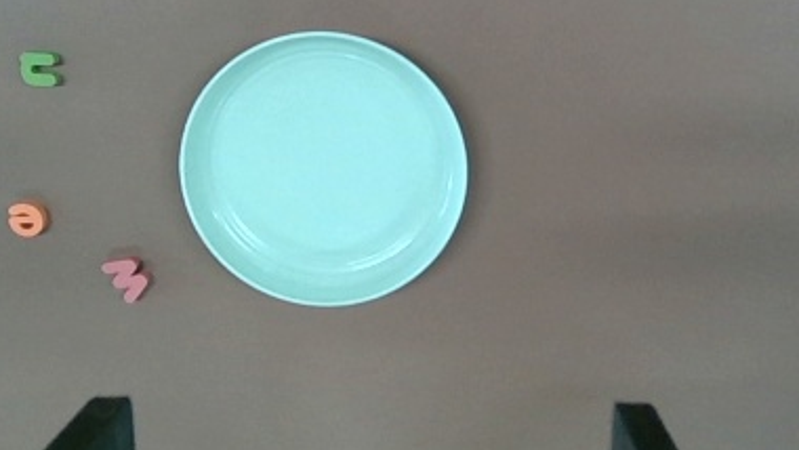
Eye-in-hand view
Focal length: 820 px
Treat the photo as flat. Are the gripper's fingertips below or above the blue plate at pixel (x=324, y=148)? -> The gripper's fingertips appear below the blue plate at pixel (x=324, y=148) in the photo.
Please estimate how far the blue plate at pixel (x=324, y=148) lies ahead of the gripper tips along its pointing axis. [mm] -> I'd say 420 millimetres.
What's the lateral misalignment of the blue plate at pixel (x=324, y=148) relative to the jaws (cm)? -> Approximately 6.3 centimetres to the left.
